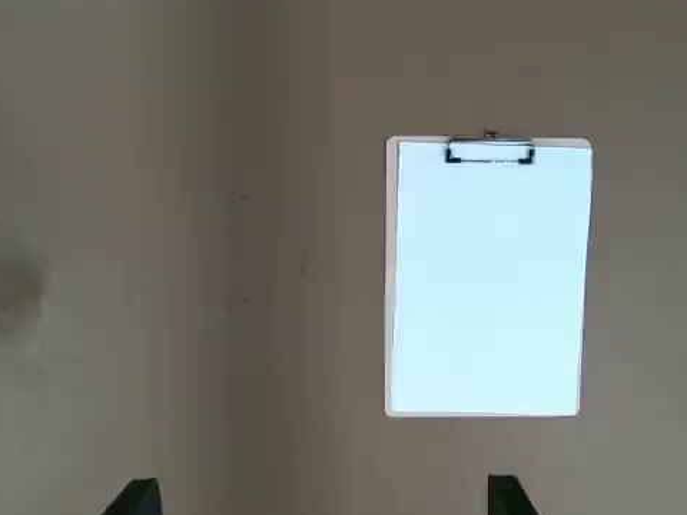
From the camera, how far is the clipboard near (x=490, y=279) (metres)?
0.606 metres
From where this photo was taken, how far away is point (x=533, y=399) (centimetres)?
61.1 centimetres
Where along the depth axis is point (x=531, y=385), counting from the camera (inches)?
24.0 inches
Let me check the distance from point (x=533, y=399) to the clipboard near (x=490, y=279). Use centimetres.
14.6 centimetres
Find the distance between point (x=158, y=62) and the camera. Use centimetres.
60.2 centimetres
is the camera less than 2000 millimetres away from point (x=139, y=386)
Yes
